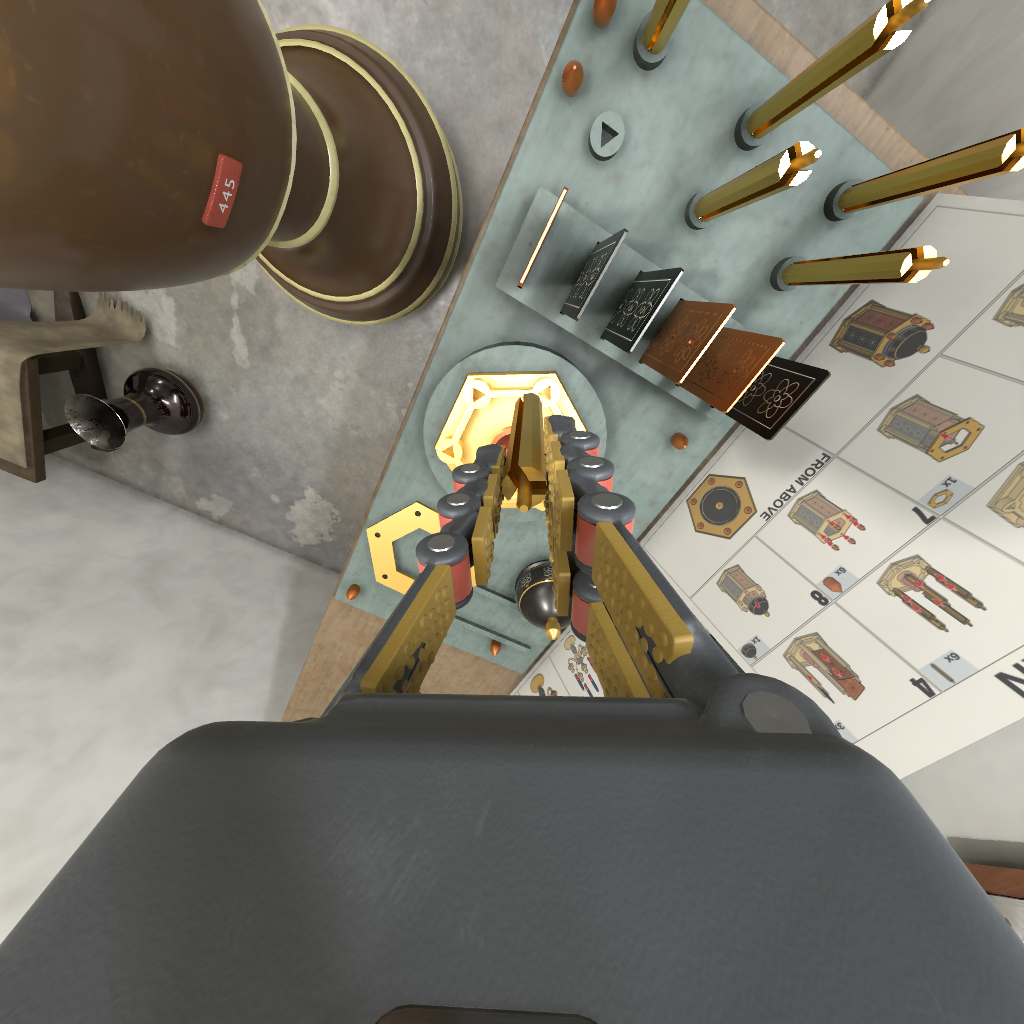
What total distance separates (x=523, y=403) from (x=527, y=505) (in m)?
0.145

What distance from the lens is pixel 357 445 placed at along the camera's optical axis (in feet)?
4.416

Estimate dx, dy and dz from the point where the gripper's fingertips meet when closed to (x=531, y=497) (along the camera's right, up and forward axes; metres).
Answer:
(0.002, -0.008, -0.014)

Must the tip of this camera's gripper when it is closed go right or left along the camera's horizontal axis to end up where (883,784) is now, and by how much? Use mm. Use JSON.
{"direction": "right", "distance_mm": 33}

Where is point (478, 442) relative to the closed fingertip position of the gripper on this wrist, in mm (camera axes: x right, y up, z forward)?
(-41, 59, 244)

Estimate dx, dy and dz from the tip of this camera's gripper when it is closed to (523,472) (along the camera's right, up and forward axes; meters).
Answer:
(-0.001, 0.003, -0.007)

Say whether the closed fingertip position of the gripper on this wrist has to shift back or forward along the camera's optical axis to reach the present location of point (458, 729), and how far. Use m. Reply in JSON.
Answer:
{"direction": "back", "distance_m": 0.119}

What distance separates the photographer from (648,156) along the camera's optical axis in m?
0.326

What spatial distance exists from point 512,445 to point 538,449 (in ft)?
0.052

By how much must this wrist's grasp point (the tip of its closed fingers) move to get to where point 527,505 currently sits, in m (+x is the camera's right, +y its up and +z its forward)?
(0.000, -0.011, -0.020)

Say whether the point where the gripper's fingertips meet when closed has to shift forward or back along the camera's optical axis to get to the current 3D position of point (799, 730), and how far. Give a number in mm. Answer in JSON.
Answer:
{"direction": "back", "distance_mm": 120}

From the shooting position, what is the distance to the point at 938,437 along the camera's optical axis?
0.315 metres

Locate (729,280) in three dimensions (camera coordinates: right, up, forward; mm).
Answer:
(203, 216, 366)

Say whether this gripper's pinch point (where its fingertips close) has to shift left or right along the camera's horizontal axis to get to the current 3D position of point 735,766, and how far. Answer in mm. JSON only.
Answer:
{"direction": "right", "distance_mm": 19}

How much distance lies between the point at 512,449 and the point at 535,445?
1.1 cm

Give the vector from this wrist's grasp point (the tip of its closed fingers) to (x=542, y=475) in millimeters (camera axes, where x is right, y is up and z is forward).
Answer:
(7, 1, -8)

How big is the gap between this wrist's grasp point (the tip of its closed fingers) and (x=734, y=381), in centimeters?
22.7

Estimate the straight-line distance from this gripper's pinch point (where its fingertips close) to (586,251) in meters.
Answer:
0.273

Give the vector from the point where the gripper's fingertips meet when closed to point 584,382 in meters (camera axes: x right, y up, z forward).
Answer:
(0.066, 0.114, 0.217)

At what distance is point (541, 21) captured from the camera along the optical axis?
2.797 ft
